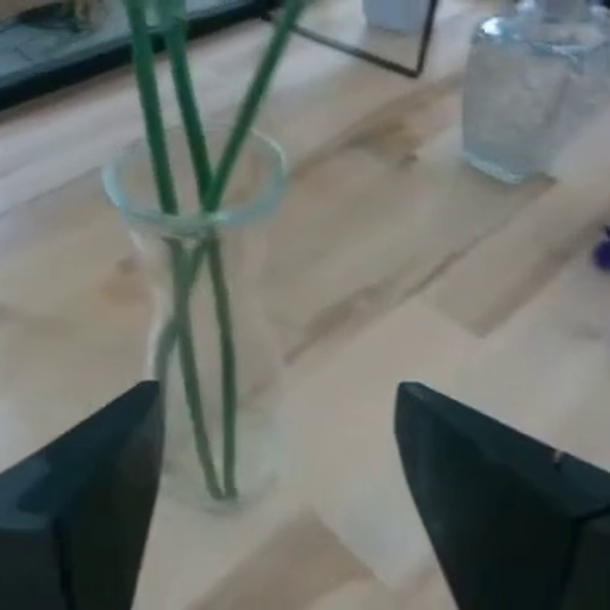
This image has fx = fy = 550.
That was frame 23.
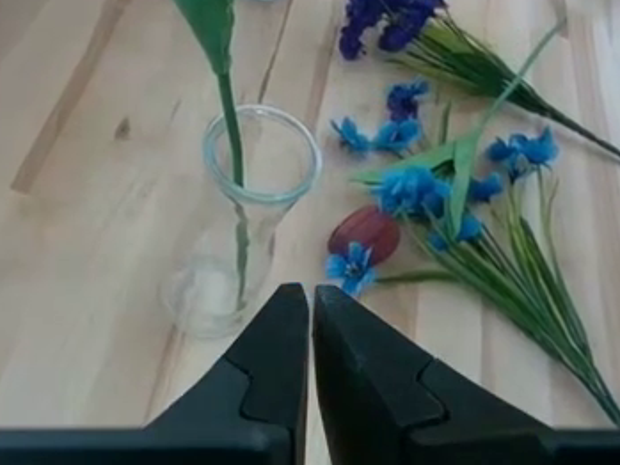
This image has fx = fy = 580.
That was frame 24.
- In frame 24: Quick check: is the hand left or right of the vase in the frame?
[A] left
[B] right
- B
